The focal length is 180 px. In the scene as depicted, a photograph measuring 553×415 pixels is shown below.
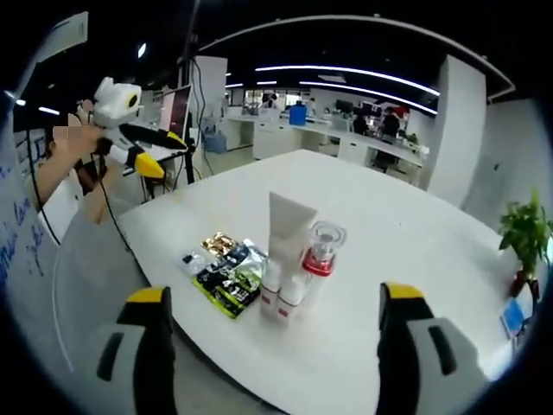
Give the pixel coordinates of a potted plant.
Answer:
[525, 233]

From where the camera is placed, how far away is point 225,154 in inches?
134.05

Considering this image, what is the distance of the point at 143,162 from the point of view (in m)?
0.196

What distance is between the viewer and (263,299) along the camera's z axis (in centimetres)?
22.8

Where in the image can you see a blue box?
(511, 318)

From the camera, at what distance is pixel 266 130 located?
2.845 meters

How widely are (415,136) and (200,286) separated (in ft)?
17.674

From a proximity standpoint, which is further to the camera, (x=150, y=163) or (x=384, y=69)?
(x=384, y=69)

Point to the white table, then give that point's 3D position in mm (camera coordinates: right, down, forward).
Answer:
[407,233], at (417, 87, 454)

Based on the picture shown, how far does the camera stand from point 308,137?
119.97 inches

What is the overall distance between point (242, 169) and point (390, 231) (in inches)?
24.97

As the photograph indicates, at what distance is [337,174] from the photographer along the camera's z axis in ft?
2.746

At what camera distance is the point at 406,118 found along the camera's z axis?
3472mm

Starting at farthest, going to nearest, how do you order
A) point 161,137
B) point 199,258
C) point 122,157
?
point 199,258 → point 161,137 → point 122,157

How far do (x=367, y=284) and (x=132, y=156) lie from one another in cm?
45.9

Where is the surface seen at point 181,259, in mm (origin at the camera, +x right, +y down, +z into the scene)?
(-192, 111, 330)

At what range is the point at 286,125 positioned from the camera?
2.630 meters

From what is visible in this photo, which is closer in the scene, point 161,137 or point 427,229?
point 161,137

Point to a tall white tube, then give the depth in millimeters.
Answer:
(290, 229), 202 millimeters

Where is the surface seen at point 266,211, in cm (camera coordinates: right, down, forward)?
(-2.2, 1.5, 51.4)

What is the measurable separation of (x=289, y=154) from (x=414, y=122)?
184.87 inches

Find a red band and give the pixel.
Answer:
(319, 264)
